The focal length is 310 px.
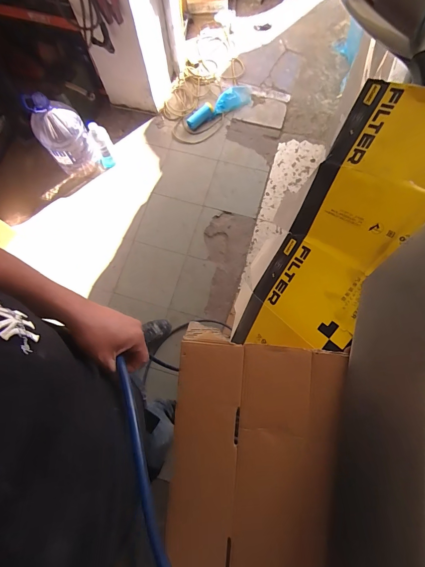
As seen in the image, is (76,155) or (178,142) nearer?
(76,155)

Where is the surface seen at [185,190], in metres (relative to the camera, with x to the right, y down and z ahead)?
(-0.153, -0.525, 1.740)

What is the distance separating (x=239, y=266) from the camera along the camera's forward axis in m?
1.608

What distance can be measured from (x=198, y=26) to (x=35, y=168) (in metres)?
1.395

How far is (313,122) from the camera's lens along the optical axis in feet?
5.866

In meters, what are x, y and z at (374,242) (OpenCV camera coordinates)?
(0.268, -0.067, 0.511)

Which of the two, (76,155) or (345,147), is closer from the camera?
(345,147)

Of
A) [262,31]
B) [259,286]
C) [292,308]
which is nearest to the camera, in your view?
[292,308]

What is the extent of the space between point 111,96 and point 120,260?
0.982 metres

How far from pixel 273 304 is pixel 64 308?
390mm

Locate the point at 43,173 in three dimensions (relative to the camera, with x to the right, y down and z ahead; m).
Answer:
(-0.931, -0.605, 1.704)

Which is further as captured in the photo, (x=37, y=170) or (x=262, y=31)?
(x=262, y=31)

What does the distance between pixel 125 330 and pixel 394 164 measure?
49.7cm

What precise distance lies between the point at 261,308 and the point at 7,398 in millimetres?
493

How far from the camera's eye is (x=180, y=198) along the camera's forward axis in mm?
1731

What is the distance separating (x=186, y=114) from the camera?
182.7cm

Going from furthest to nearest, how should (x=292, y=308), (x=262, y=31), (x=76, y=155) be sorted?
(x=262, y=31) > (x=76, y=155) > (x=292, y=308)

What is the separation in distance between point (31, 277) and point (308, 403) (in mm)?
454

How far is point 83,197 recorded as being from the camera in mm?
1743

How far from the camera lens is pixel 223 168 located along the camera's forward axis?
5.708 feet

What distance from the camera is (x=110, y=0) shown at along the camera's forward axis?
4.066ft

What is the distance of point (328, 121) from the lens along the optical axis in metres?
1.764

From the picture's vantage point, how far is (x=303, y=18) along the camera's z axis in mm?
2056
